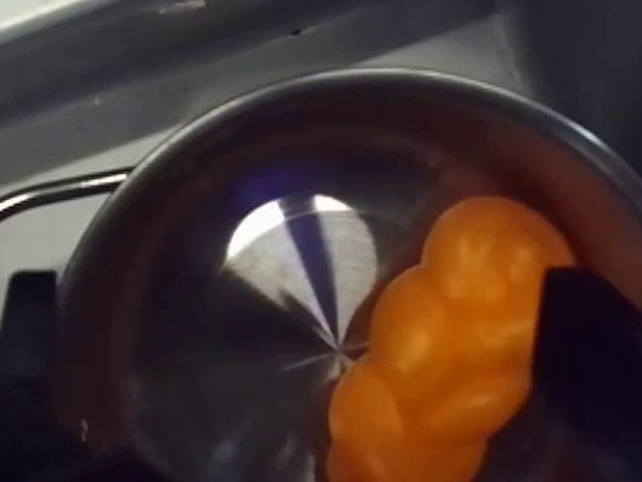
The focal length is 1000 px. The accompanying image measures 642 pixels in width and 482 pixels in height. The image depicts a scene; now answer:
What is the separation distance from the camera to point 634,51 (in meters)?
0.211

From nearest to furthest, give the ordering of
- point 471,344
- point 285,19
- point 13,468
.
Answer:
1. point 13,468
2. point 471,344
3. point 285,19

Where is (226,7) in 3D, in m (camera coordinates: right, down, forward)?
(-0.020, -0.050, 0.213)

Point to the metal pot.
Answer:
(260, 364)

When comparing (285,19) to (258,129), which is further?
(285,19)

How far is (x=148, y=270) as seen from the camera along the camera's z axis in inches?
8.23

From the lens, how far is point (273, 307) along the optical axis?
0.213 metres

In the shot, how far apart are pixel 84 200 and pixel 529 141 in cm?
11.0

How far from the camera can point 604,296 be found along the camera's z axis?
0.159 meters

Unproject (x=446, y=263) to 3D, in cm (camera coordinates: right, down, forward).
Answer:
(2.3, 0.4, 19.7)

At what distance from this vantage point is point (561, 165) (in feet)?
0.646

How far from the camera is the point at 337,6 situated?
234mm

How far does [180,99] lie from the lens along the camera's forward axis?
0.799ft

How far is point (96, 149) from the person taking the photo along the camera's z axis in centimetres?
24.5

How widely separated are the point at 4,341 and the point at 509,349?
0.102 m

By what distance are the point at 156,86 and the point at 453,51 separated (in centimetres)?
7.1

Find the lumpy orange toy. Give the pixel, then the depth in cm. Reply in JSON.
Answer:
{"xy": [445, 364], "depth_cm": 19.4}

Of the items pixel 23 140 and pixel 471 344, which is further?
pixel 23 140

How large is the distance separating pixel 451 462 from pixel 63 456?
11.5 centimetres

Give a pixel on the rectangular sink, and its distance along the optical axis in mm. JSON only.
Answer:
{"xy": [26, 2], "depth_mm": 188}
